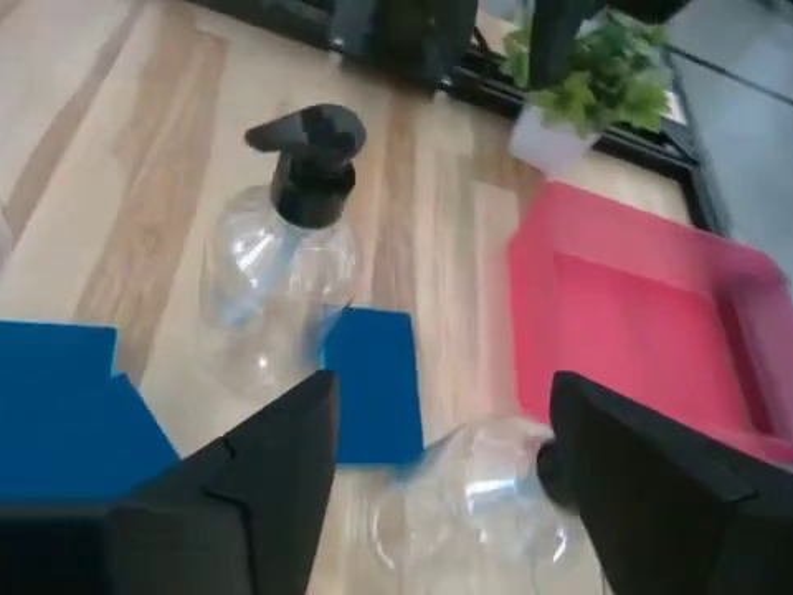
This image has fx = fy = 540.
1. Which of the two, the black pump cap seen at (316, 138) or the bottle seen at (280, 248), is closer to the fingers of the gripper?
the black pump cap
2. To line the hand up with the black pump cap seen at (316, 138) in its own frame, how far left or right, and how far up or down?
left by 4.0 cm, up by 4.3 cm
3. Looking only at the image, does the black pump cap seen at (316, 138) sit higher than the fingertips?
yes
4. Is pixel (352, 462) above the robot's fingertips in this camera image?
no
